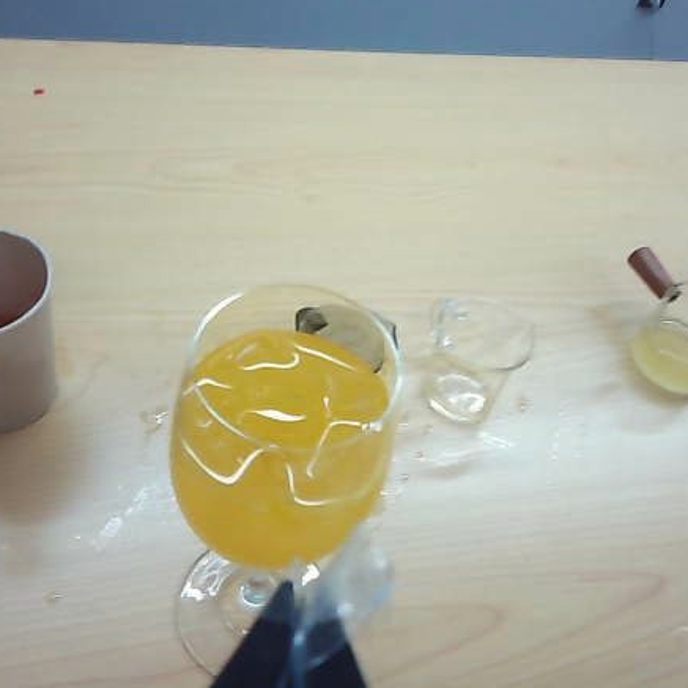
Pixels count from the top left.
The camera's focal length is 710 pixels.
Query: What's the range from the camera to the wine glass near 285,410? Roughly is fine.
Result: roughly 24 centimeters
